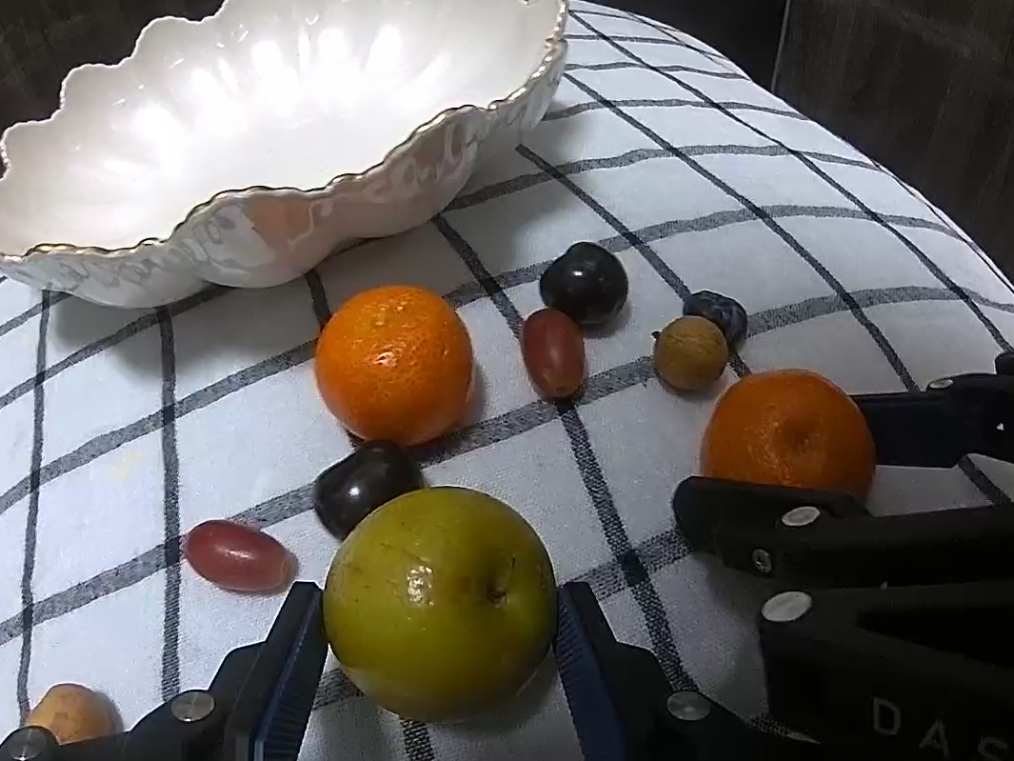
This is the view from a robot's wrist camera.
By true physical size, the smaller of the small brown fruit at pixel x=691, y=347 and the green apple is the small brown fruit.
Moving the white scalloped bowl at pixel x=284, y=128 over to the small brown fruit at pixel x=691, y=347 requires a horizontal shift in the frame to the right.
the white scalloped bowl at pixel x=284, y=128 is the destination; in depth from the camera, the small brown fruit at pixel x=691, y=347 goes farther
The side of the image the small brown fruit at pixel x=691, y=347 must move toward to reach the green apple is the left.
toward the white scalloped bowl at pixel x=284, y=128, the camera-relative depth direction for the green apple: farther
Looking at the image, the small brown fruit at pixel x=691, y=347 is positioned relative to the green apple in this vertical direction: up.
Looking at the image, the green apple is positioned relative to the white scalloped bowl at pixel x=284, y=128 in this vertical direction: down.
